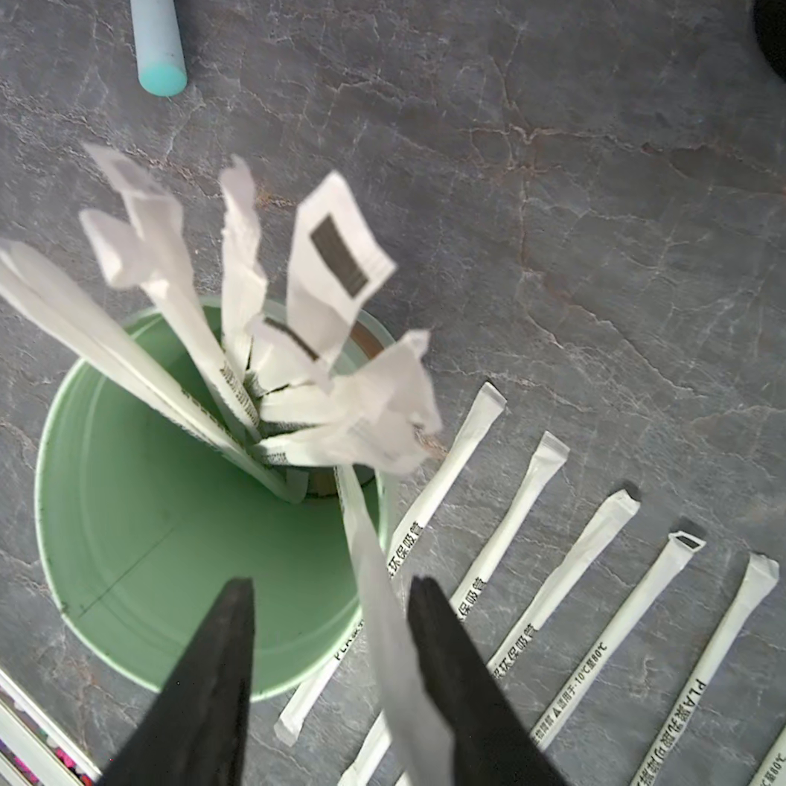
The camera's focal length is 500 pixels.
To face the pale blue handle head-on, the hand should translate ten centimetres to the left and eleven centimetres up.
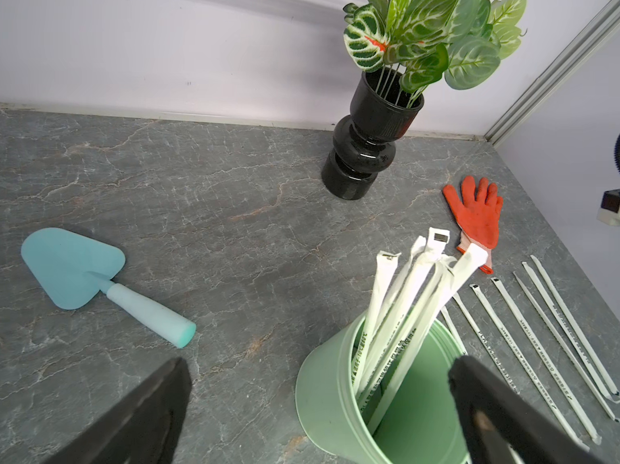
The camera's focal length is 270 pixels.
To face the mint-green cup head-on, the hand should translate nine centimetres to the right and seventeen centimetres down.
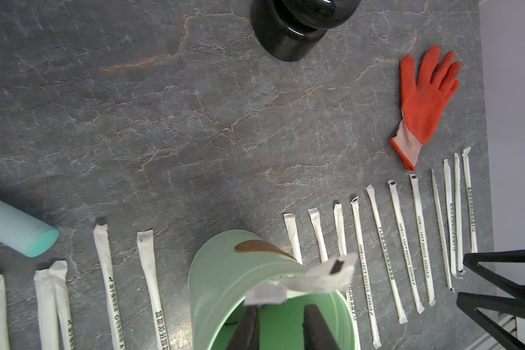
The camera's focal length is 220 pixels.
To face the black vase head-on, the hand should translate one centimetre to the right and thirteen centimetres up.
